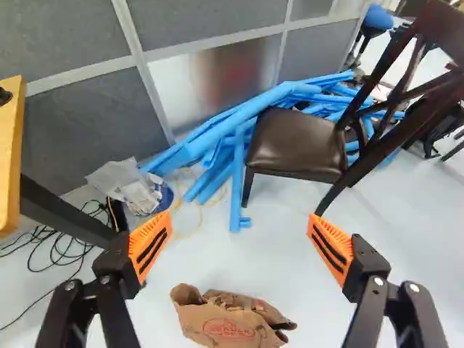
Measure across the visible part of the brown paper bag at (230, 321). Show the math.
Physical span ≈ 31.7 cm
Endpoints: (177, 311), (280, 331)
Span in the image = sqrt((280 - 177)^2 + (331 - 311)^2) = 105 px
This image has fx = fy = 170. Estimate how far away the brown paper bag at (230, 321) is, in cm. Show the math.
Depth = focal length * physical span / span in the image = 170 * 31.7 / 105 = 51.3 cm
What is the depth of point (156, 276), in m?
0.84
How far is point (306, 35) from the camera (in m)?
1.13
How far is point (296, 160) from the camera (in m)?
0.71
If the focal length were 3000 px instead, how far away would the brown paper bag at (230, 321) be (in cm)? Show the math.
Depth = focal length * physical span / span in the image = 3000 * 31.7 / 105 = 905.7 cm
